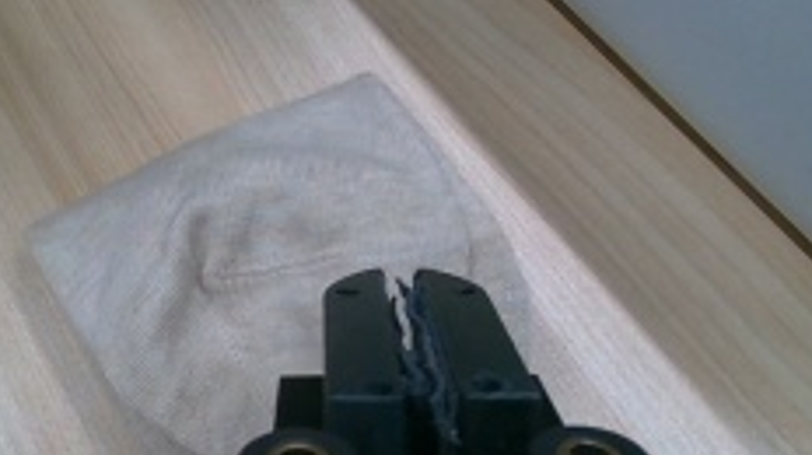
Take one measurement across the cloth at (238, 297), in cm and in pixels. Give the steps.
Real size ≈ 9.1 cm
Edge pixels: (91, 353), (484, 205)
Apparent size = √((484 - 91)² + (353 - 205)²) = 420 px
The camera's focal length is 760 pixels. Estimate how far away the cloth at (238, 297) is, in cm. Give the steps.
Distance = focal length × real size / apparent size = 760 × 9.1 / 420 = 16.5 cm
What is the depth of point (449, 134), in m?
0.186
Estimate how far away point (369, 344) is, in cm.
7.8
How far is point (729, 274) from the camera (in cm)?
17.1
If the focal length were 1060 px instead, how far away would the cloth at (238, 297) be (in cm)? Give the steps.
Distance = focal length × real size / apparent size = 1060 × 9.1 / 420 = 23.0 cm
